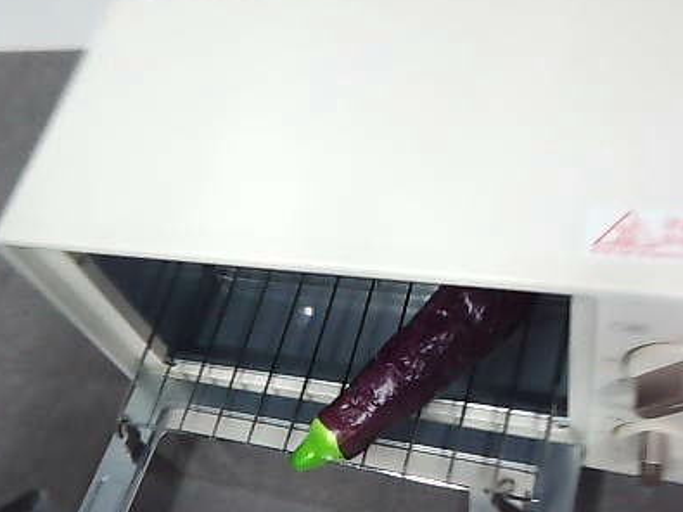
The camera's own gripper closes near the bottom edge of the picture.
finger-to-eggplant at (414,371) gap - 27.3 cm
